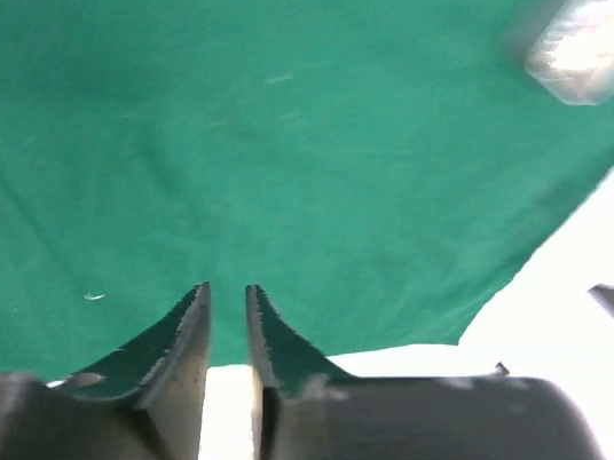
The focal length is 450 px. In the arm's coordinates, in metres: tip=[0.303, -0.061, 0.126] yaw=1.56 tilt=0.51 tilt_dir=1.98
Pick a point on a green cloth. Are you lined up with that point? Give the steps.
Green cloth: at (128, 131)
Spot straight below the gripper: (143, 157)
Gap right in the picture ~ -0.005 m
Gap up in the picture ~ 0.016 m
Picture right, in the arm's axes = (cos(yaw), sin(yaw)) = (cos(1.56), sin(1.56)) = (0.011, 1.000)
Picture up, in the arm's axes = (-sin(yaw), cos(yaw)) = (-1.000, 0.011)
Move = gap right * picture right + gap up * picture up = -0.005 * (0.011, 1.000) + 0.016 * (-1.000, 0.011) = (-0.016, -0.005) m
New position = tip + move = (0.303, -0.061) + (-0.016, -0.005) = (0.287, -0.066) m
Length of the move = sqrt((-0.016)**2 + (-0.005)**2) = 0.017 m
Lined up (within 0.02 m)? 0.017 < 0.02, so yes
